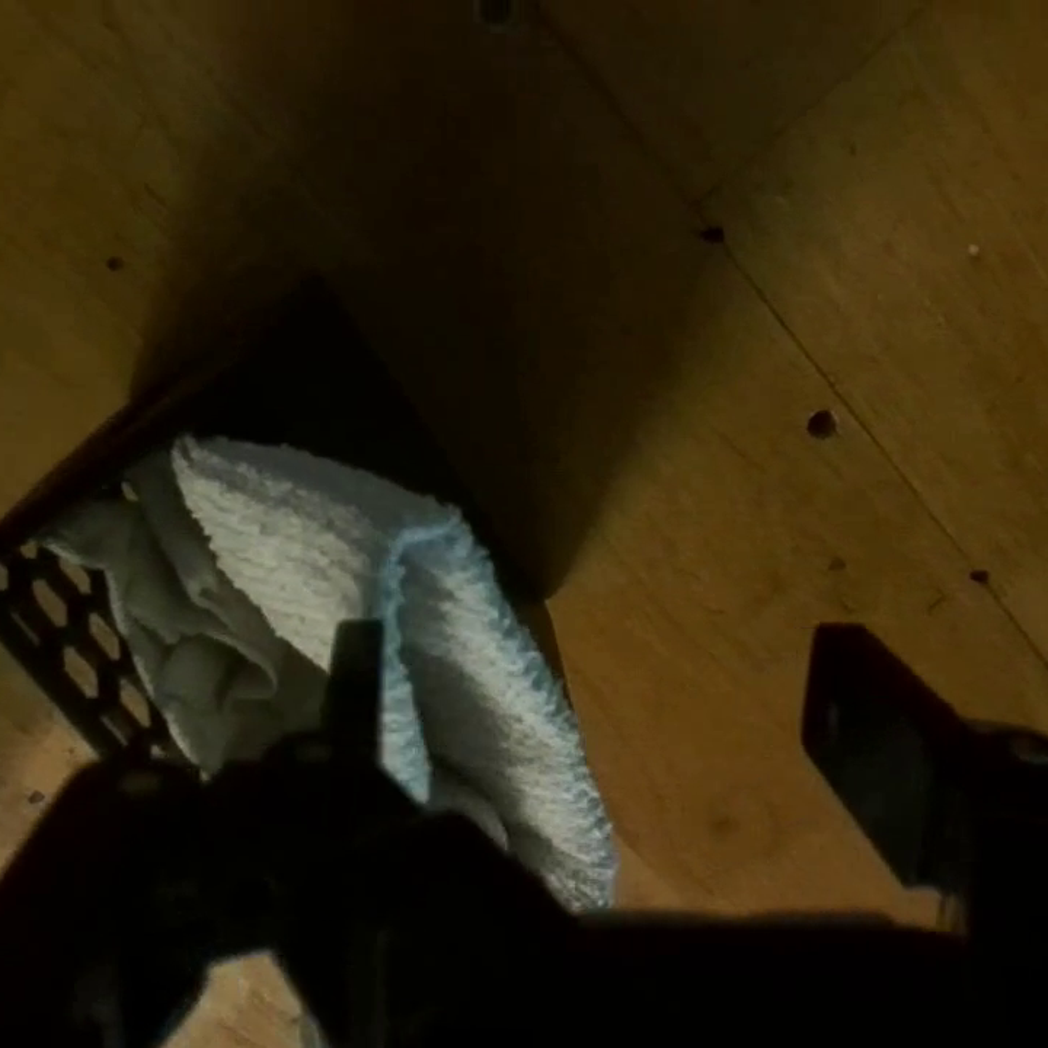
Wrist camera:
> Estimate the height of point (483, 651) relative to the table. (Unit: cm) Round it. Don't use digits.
sixteen centimetres
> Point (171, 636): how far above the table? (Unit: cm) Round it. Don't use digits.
eleven centimetres
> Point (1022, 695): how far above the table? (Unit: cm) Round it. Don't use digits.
zero centimetres
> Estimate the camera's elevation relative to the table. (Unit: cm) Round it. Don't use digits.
thirty-three centimetres
